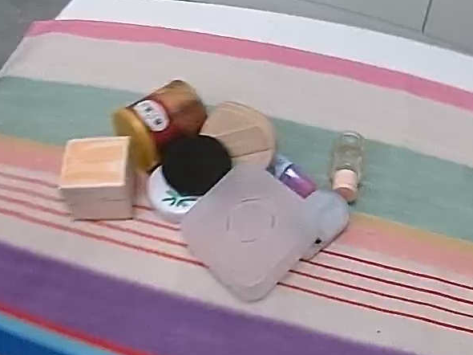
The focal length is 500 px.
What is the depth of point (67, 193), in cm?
36.9
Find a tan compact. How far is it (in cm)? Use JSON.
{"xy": [239, 134], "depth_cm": 38.6}
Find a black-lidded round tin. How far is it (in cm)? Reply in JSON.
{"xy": [188, 178], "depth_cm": 38.5}
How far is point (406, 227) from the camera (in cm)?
37.9
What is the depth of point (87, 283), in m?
0.368
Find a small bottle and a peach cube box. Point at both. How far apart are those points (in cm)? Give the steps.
Small bottle: at (347, 166), depth ≈ 38.9 cm
Peach cube box: at (96, 176), depth ≈ 36.6 cm
Gap in the image plane ≈ 19.9 cm
Depth gap = 38.9 - 36.6 = 2.3 cm
Straight-line distance = √(gap in the image plane² + depth gap²) = √(19.9² + 2.3²) = 20.0 cm
